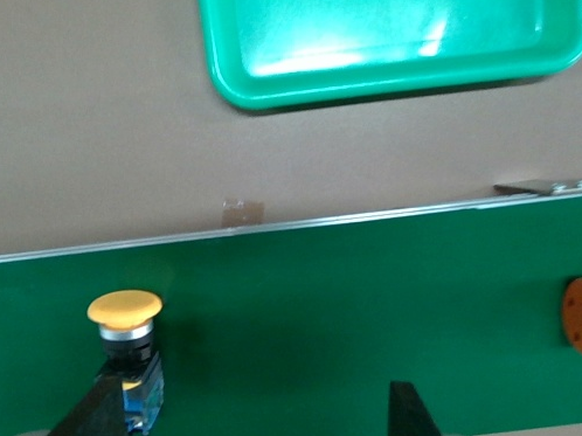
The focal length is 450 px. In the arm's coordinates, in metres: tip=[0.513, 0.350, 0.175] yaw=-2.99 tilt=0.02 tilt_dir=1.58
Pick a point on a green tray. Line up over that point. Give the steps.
Green tray: pixel (306, 22)
Going straight down, the gripper lands at: (271, 303)
Gap right in the picture ≈ 0.025 m
Gap up in the picture ≈ 0.179 m
Picture right, in the arm's axes = (cos(yaw), sin(yaw)) = (cos(-2.99), sin(-2.99)) = (-0.989, -0.151)
Picture up, in the arm's axes = (-sin(yaw), cos(yaw)) = (0.151, -0.989)
Move = gap right × picture right + gap up × picture up = 0.025 × (-0.989, -0.151) + 0.179 × (0.151, -0.989) = (0.002, -0.181) m
New position = tip + move = (0.513, 0.350) + (0.002, -0.181) = (0.515, 0.169) m
Distance to move = √(0.002² + (-0.181)²) = 0.181 m
Already lined up (within 0.02 m)? 0.181 ≥ 0.02, so no
